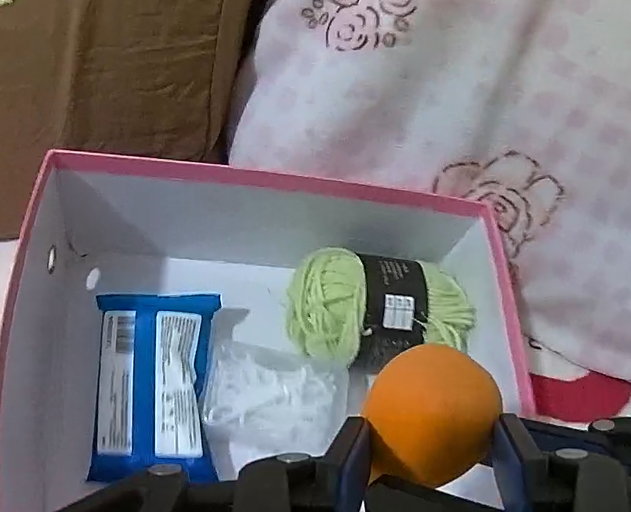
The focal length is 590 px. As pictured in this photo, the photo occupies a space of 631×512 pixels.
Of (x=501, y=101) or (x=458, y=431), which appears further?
(x=501, y=101)

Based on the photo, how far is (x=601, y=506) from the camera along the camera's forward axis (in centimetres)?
7.3

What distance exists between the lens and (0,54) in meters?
0.32

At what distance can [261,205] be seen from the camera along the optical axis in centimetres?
36.4

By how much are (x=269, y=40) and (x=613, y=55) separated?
22.0 cm

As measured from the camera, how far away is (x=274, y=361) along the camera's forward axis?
1.212 feet

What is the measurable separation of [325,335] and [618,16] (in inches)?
10.61

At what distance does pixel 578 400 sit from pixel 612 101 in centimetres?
24.4

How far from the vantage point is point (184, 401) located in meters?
0.35

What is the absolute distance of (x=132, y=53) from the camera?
0.34 metres

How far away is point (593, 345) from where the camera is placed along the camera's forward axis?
0.43 m

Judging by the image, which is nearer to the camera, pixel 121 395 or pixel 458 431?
pixel 458 431

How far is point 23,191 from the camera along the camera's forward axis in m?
0.38

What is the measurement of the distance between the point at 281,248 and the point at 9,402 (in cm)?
20.9

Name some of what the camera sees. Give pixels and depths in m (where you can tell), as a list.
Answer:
- orange ball (431, 416): 0.136 m
- green yarn skein (335, 314): 0.363 m
- pink checked pillow (578, 126): 0.340 m
- blue packet (151, 384): 0.355 m
- pink box (22, 251)
- brown pillow (14, 9): 0.310 m

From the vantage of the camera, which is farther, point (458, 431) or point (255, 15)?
point (255, 15)

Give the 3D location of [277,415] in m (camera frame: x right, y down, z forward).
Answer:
(-0.025, 0.099, 0.361)

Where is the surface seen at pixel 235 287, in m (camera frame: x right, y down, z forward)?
(-0.058, 0.022, 0.419)
